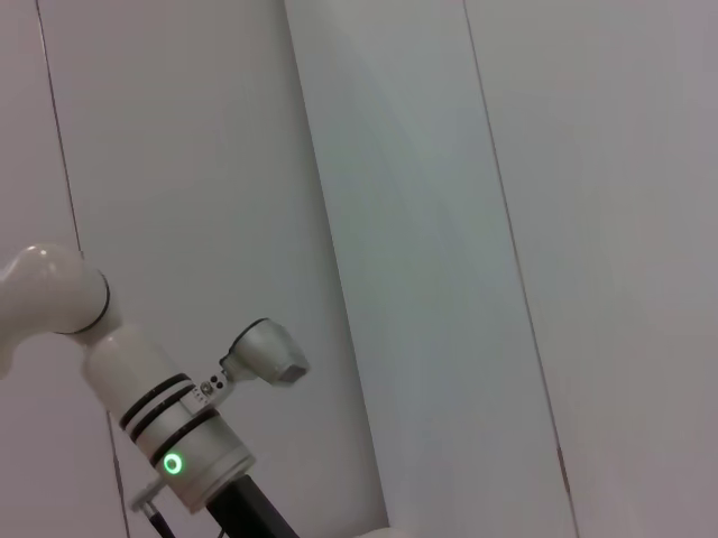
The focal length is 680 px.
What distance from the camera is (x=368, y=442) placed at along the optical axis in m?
1.092

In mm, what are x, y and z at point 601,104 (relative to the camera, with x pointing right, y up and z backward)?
(211, 150, -615)

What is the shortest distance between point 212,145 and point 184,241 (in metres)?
0.155

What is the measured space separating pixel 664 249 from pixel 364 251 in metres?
0.493

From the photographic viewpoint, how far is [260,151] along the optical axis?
1.058m

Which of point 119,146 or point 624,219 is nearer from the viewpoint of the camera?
point 624,219

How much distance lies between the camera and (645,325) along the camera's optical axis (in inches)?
24.19

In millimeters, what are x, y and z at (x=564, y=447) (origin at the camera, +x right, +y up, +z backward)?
(208, -186, -718)

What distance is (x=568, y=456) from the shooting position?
716 millimetres

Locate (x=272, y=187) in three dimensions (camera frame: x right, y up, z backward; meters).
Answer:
(-0.148, 0.131, -1.060)

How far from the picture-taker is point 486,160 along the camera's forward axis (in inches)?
29.71

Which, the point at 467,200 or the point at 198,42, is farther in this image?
the point at 198,42

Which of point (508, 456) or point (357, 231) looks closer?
point (508, 456)

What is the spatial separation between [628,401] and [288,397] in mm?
540

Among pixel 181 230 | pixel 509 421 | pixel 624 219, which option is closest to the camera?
pixel 624 219

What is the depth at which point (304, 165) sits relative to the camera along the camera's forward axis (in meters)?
1.097

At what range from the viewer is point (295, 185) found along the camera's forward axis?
3.555ft

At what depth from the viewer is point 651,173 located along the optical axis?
58.3 cm

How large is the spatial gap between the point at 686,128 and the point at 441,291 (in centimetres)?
37.5

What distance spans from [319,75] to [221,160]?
0.651ft

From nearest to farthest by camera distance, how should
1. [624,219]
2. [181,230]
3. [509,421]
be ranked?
1. [624,219]
2. [509,421]
3. [181,230]

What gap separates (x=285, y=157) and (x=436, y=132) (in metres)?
0.336

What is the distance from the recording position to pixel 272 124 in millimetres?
1075
